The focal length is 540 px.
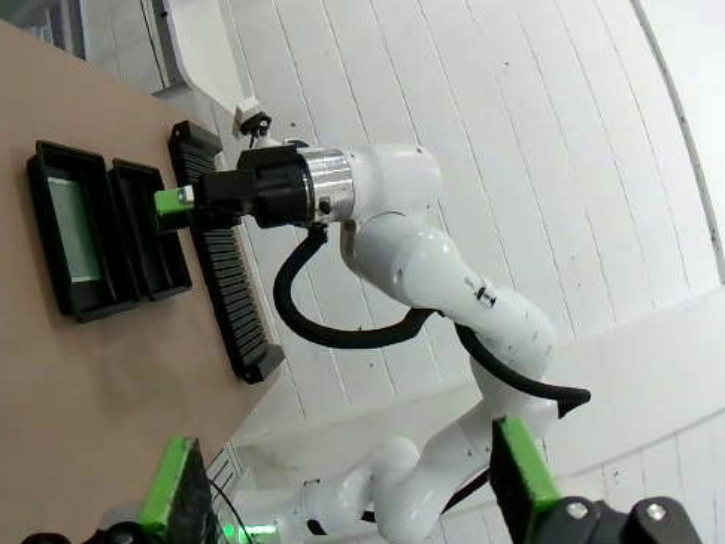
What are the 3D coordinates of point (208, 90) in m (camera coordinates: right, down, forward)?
(-0.382, -0.450, 1.247)

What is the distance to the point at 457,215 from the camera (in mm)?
2030

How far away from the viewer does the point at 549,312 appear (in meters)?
2.023

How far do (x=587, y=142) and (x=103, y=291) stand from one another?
1.945 m

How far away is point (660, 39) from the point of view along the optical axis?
1.927m

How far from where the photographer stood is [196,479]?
0.412ft

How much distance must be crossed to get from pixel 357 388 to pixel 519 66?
1448mm

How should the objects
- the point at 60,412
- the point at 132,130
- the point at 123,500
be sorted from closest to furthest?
the point at 60,412
the point at 123,500
the point at 132,130

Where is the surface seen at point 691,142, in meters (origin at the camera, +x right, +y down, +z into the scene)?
(1.392, -0.547, 1.945)

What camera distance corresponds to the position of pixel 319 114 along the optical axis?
2.056 m

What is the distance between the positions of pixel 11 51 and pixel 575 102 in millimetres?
2023

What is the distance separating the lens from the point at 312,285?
6.865 ft

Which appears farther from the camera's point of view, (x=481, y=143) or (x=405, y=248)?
(x=481, y=143)

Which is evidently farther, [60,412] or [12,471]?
[60,412]

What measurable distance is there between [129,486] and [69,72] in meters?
0.507

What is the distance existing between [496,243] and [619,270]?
0.535 meters

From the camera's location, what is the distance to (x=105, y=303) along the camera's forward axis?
0.560 meters

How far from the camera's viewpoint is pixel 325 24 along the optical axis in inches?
80.20

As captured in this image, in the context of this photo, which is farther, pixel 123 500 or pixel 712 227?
pixel 712 227

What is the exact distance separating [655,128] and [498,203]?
2.557 feet

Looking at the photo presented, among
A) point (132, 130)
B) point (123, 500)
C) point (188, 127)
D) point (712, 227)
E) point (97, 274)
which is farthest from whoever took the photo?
point (712, 227)

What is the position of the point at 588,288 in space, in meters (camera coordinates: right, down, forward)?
(0.896, 0.066, 2.014)

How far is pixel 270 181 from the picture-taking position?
1.821 ft
